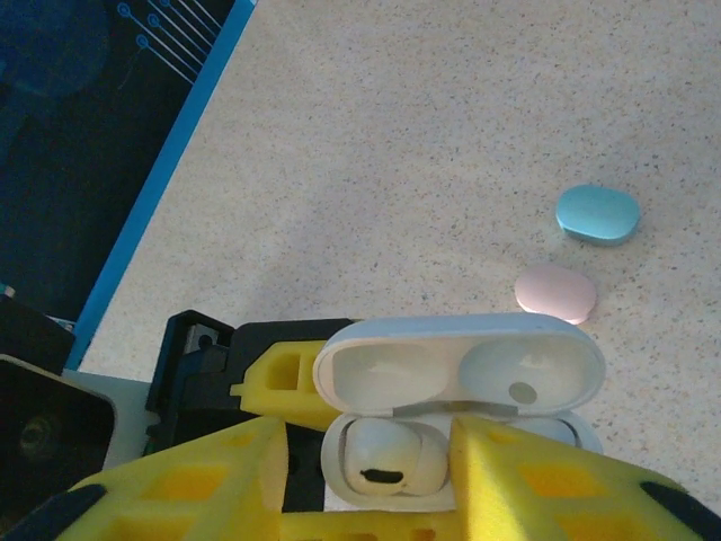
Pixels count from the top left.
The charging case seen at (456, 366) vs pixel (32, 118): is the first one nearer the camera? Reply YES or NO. YES
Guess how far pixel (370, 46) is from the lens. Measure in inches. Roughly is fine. 22 inches
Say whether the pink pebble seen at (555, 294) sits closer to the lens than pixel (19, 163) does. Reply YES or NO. YES
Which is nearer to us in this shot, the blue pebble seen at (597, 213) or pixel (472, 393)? pixel (472, 393)
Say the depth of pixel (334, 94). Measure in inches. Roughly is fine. 22 inches
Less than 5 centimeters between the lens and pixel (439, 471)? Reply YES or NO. NO
